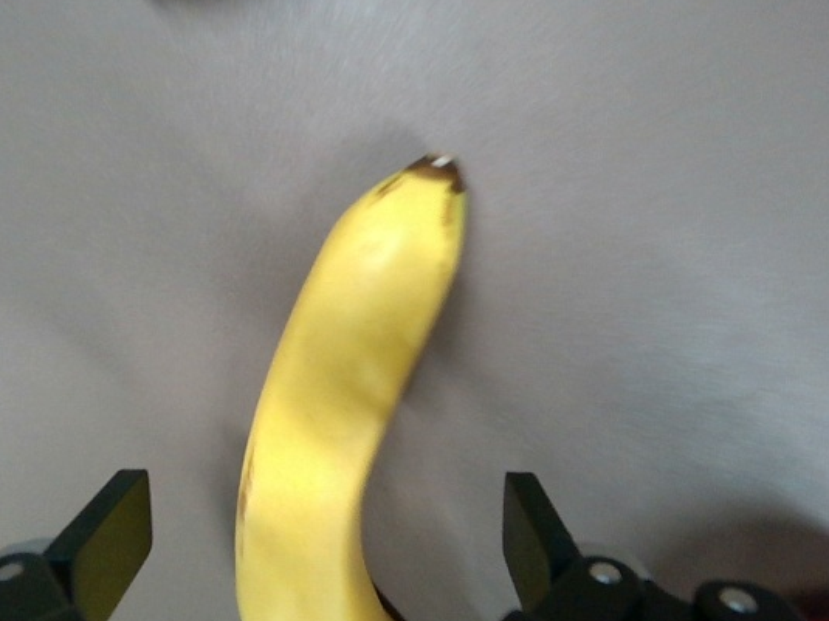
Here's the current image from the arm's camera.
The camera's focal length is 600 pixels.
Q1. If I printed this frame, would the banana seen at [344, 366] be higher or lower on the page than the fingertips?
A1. Higher.

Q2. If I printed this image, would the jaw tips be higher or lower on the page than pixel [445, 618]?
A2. Higher.

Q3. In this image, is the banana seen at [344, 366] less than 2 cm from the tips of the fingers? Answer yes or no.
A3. No.

